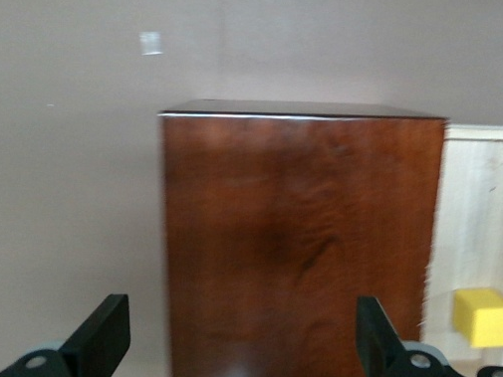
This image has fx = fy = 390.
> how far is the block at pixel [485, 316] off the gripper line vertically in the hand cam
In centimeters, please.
down by 14.4 cm
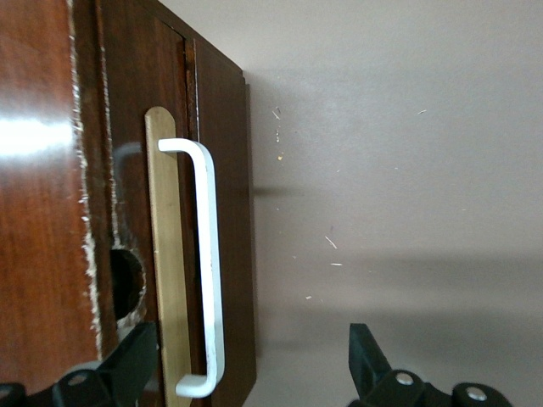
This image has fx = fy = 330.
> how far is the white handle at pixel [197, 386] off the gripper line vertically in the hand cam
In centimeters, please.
down by 5.5 cm
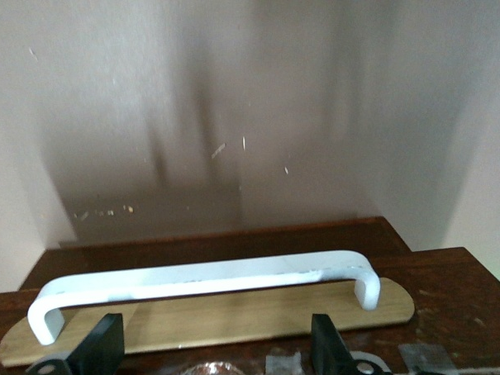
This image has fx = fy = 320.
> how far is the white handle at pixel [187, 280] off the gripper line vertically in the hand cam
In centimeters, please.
up by 2.5 cm
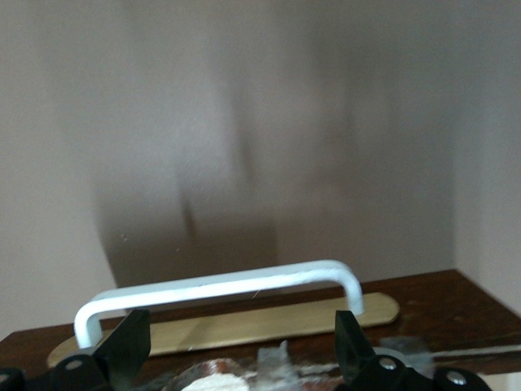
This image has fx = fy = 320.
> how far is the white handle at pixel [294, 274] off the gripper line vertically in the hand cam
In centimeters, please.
up by 2.0 cm
